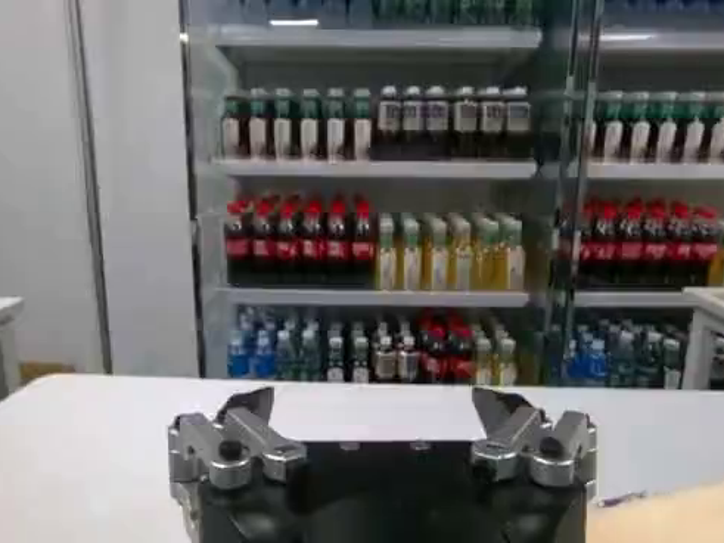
Relative to the camera, the surface at <592, 189> sits at a depth of 1.62 m.
The estimated depth of the surface at <381, 232> from the camera is 1.38 m.
The depth at the surface at <328, 67> is 1.55 m.
The distance between the camera and the surface at <541, 56> comes out to 1.33 m.
A string stretched from the surface at <121, 145> to the surface at <381, 232> would measure 1.19 m.
